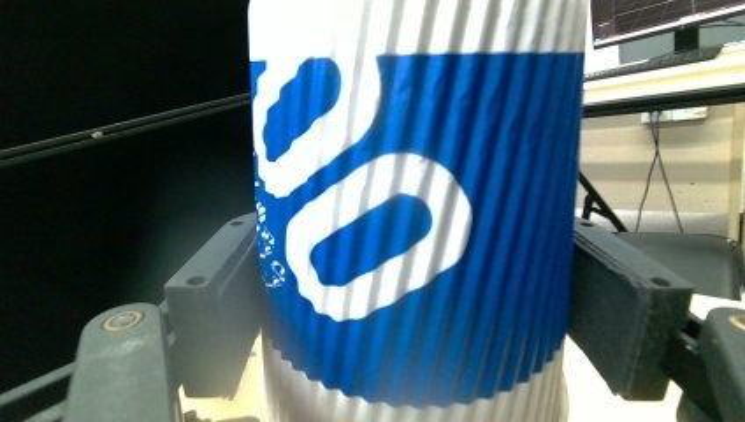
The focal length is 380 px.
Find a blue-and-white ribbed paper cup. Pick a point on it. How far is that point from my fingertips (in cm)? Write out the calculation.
Where the fingertips would meet: at (401, 232), depth ≈ 11.2 cm
Blue-and-white ribbed paper cup: at (417, 92), depth ≈ 5.0 cm
Ahead = object depth - fingertip depth = 5.0 - 11.2 = -6.2 cm
Right of the fingertips ≈ -0.3 cm
Down from the fingertips ≈ -2.2 cm
Total distance = √(ahead² + right² + down²) = √((-6.2)² + (-0.3)² + (-2.2)²) = 6.6 cm
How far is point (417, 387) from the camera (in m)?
0.060
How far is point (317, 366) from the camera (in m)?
0.063
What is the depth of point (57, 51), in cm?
100.9
